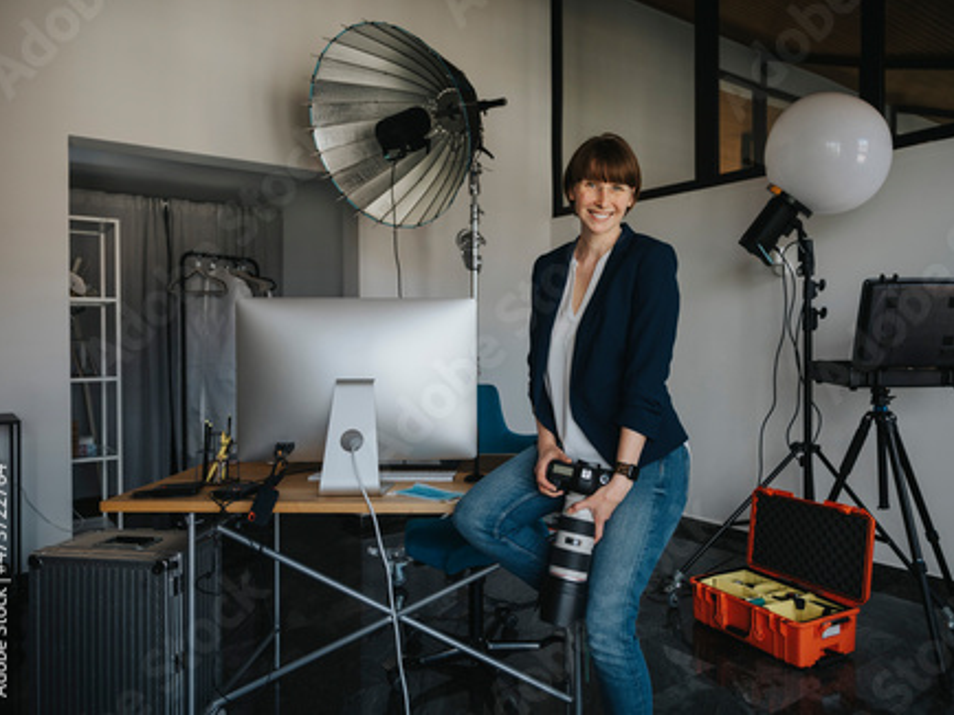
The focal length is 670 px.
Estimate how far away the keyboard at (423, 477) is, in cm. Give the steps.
Endpoints: (380, 476), (455, 476)
Actual span: about 19.8 cm
Apparent span = 455 - 380 = 75 px
Distance from the camera = focal length * actual span / apparent span = 670 * 19.8 / 75 = 176.9 cm
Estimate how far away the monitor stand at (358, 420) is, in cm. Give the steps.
Endpoints: (350, 379), (349, 495)
Actual span: about 26.8 cm
Apparent span = sqrt((350 - 349)^2 + (495 - 379)^2) = 116 px
Distance from the camera = focal length * actual span / apparent span = 670 * 26.8 / 116 = 154.8 cm
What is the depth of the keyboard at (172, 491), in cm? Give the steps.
Endpoints: (131, 494), (203, 487)
Actual span: about 17.2 cm
Apparent span = sqrt((203 - 131)^2 + (494 - 487)^2) = 72 px
Distance from the camera = focal length * actual span / apparent span = 670 * 17.2 / 72 = 160.1 cm
